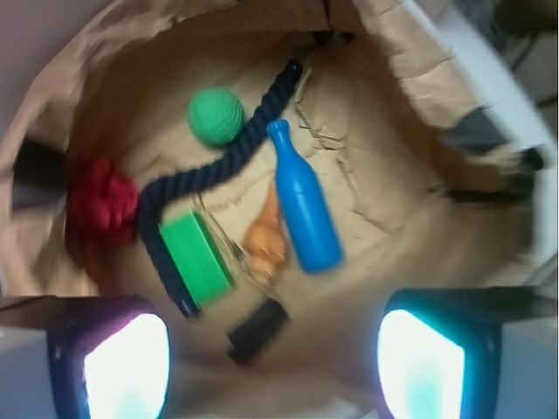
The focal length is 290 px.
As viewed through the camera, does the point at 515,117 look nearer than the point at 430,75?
No

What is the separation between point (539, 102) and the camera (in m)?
0.232

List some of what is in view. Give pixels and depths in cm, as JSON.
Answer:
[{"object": "shell", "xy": [267, 237], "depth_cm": 20.1}, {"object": "green sponge block", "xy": [197, 259], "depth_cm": 20.4}]

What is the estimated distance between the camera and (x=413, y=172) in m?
0.219

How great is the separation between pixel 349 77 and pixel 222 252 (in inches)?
6.65

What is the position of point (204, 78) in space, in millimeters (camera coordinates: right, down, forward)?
(-47, -104, 220)

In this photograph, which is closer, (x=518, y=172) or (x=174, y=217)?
(x=518, y=172)

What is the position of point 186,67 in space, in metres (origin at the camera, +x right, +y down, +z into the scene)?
(-0.059, -0.110, 0.212)

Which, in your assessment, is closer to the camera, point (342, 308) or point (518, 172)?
point (518, 172)

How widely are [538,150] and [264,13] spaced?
0.155 meters

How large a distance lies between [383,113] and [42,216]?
232mm

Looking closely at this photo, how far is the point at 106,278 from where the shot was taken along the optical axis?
22.1 cm

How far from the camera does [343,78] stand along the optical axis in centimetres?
22.2

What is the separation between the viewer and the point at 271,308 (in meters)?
0.216

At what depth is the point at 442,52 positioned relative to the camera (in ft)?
0.414

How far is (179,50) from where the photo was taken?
0.663 feet

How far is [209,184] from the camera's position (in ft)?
0.705

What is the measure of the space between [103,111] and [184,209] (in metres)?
0.088
